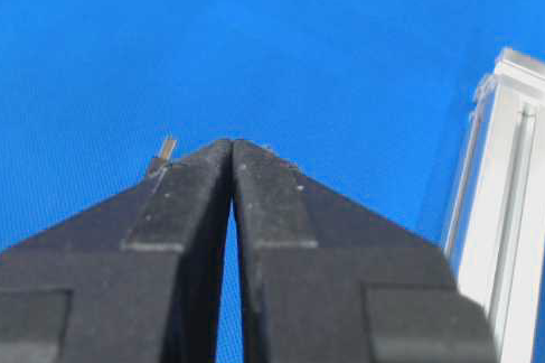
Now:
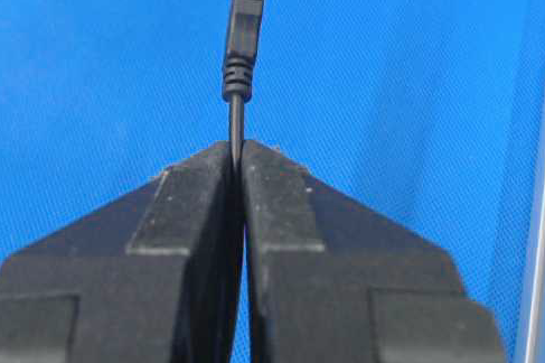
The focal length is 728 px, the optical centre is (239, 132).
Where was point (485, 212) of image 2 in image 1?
hidden
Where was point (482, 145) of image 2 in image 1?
hidden
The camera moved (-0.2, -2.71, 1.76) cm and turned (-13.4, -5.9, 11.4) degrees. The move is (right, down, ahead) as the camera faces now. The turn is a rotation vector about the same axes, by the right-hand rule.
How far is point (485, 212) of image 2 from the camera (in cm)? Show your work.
In image 1: hidden, so can't triangulate
Estimated depth ≈ 23.5 cm
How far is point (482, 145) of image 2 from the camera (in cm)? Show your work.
In image 1: hidden, so can't triangulate
Estimated depth ≈ 24.4 cm
